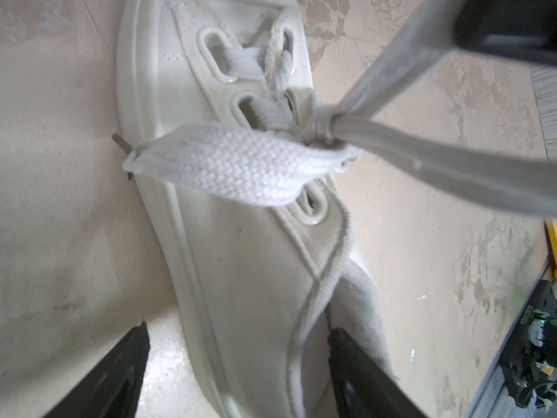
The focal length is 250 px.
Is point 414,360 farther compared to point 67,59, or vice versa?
point 414,360

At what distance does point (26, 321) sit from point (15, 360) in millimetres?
15

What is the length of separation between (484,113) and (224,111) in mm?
426

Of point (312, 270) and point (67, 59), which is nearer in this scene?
point (312, 270)

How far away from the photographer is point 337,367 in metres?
0.093

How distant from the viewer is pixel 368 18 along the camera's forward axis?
24.3cm

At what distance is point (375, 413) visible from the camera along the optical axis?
0.072 m

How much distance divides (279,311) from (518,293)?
19.09 inches

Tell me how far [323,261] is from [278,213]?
1.9 cm

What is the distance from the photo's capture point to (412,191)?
0.273m

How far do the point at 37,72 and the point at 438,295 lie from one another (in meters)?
0.366

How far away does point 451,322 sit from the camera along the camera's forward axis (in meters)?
0.306

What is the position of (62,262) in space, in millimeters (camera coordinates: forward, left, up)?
(99, 99, -23)

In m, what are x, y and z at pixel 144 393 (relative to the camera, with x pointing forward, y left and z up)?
(0.119, 0.069, -0.088)

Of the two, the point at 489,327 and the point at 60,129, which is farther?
the point at 489,327

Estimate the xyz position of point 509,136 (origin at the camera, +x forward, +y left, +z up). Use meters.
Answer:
(0.434, -0.341, 0.104)

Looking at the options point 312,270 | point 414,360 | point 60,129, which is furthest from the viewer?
point 414,360

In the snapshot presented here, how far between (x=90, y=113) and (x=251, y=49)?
8.3cm

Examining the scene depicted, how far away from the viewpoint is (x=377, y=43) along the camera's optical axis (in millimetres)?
249

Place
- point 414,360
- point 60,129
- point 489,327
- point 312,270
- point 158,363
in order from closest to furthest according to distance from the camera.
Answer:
point 312,270, point 60,129, point 158,363, point 414,360, point 489,327

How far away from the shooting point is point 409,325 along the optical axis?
26.0 cm

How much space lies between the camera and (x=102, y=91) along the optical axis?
0.362 ft

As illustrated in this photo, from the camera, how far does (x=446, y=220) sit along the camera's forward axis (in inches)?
12.26
